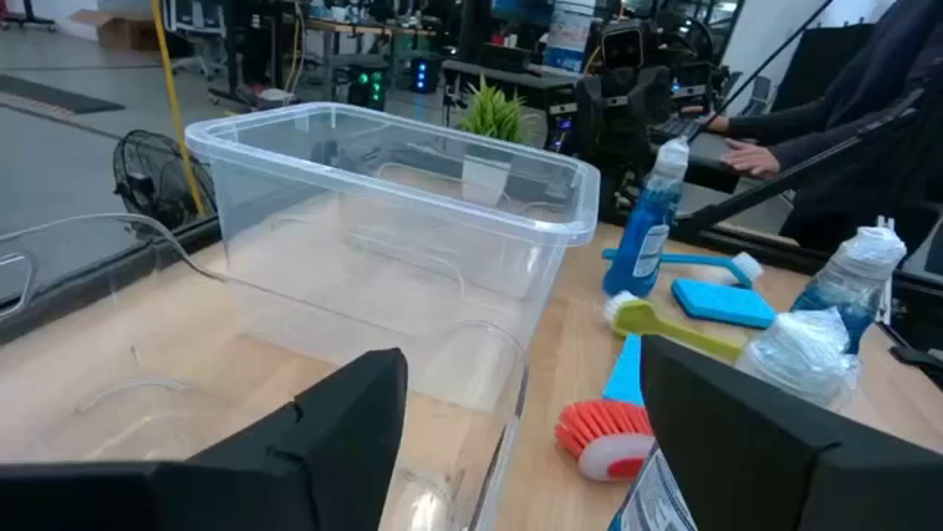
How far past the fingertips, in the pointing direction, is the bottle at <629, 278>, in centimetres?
About 37.4 cm
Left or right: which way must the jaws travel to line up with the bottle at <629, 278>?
Right
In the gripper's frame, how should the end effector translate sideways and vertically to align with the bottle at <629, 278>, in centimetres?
15.1 cm right, then 12.4 cm down
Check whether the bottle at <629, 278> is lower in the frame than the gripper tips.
No
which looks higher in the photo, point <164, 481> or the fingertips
The fingertips
